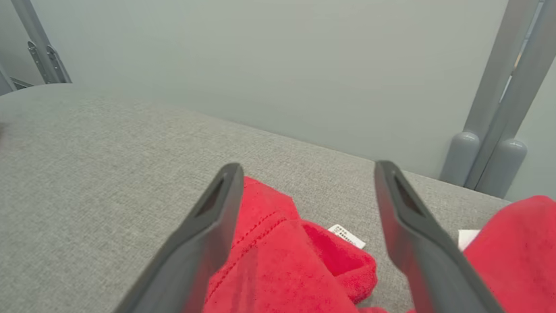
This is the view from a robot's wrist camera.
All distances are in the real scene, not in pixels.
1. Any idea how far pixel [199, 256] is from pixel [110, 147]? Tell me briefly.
The estimated distance from pixel [110, 147] to pixel [199, 256] is 10.5 inches.
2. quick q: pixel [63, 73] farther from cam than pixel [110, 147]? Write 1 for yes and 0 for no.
1
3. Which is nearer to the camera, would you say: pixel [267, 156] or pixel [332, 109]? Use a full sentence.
Of pixel [267, 156] and pixel [332, 109], the shallower in depth is pixel [267, 156].
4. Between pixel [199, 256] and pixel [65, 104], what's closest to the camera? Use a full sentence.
Out of pixel [199, 256] and pixel [65, 104], closest to the camera is pixel [199, 256].
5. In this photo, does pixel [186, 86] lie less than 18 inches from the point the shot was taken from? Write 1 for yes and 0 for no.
0
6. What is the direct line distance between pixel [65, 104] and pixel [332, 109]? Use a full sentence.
The actual distance between pixel [65, 104] and pixel [332, 109] is close to 15.3 inches.
